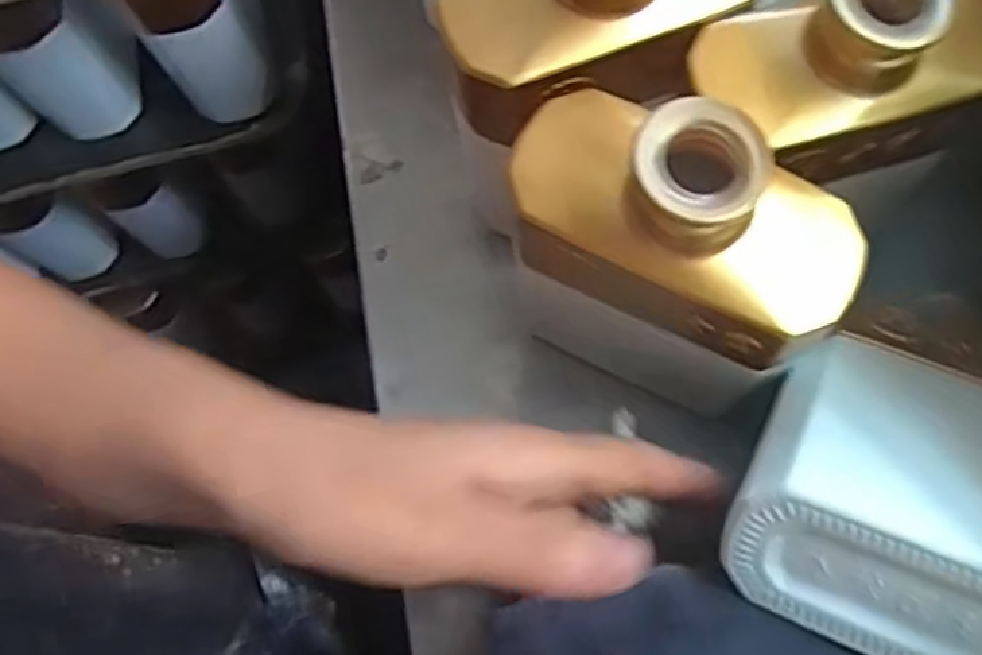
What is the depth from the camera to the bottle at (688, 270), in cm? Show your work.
Edges: (513, 245), (867, 245)
True size across the line of sight ≈ 12.8 cm
Apparent size = 867 − 513 = 354 px
Focal length ≈ 880 px
Distance = focal length × true size / apparent size = 880 × 12.8 / 354 = 31.8 cm
